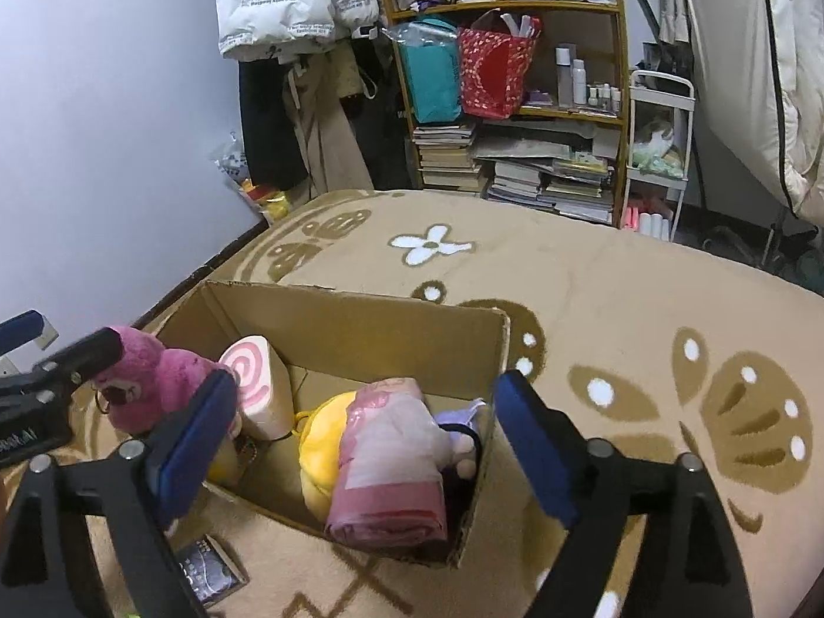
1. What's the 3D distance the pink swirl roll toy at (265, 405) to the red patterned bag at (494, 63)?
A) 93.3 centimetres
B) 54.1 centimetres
A
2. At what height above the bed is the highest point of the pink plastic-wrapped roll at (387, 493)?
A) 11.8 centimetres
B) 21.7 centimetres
A
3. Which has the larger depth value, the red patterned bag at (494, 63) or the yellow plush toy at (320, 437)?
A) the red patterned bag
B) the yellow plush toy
A
